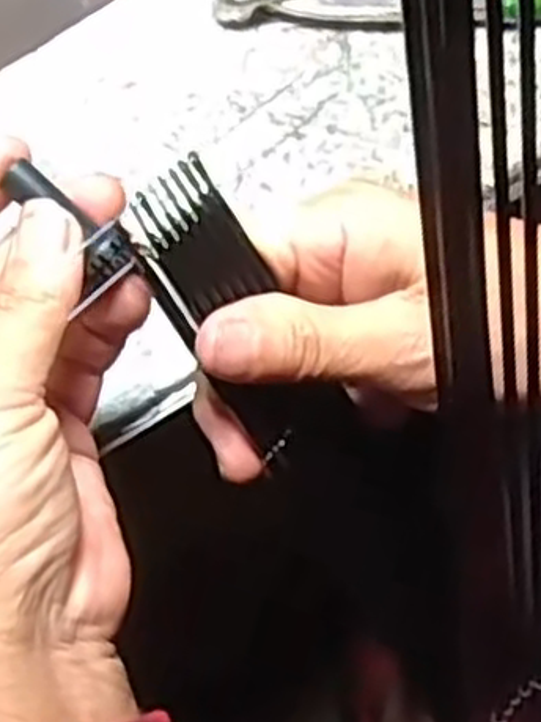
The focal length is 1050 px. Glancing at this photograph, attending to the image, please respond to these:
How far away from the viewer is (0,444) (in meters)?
0.22

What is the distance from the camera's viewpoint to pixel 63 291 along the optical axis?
246 mm

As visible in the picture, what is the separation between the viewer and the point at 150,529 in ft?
1.73

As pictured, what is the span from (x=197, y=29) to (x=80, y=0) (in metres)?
0.05

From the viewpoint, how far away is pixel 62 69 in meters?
0.40

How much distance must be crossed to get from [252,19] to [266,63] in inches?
0.86

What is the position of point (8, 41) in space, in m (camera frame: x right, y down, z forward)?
(-0.102, -0.125, 0.401)

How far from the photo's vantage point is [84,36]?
1.343 feet

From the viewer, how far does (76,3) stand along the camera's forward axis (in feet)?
1.35

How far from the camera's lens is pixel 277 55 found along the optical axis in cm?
40.7

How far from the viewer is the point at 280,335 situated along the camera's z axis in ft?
0.88

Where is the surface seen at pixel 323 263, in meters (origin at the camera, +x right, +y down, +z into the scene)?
(0.013, -0.025, 0.276)

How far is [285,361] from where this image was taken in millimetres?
269

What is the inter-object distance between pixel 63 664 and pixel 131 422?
119 millimetres

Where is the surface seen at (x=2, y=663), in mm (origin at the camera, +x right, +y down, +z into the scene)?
(-56, 63, 214)
